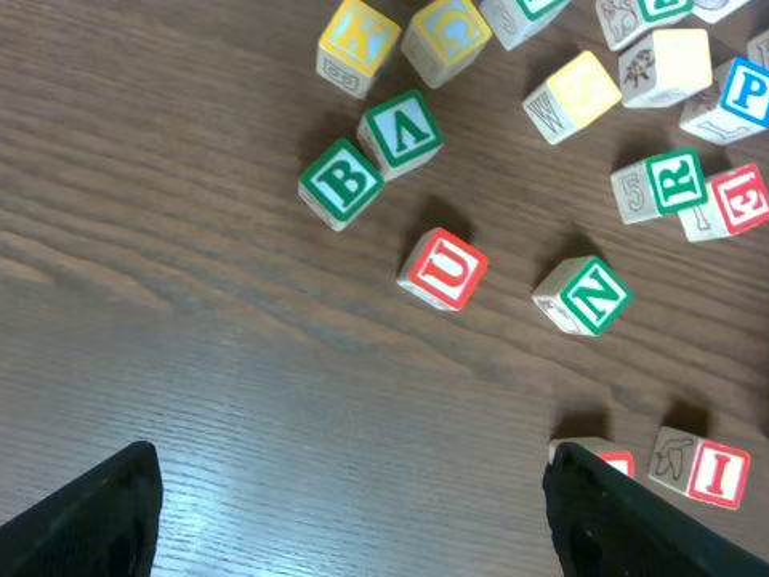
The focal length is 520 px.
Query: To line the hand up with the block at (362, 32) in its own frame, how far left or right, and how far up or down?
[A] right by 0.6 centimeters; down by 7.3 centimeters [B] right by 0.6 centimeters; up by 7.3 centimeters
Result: B
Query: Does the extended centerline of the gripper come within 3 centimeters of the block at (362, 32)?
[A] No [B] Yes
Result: A
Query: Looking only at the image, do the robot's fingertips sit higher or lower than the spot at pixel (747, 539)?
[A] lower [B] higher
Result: B
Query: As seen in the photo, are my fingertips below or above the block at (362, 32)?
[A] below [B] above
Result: A
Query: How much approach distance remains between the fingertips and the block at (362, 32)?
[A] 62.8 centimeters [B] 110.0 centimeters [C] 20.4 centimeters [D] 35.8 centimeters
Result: C
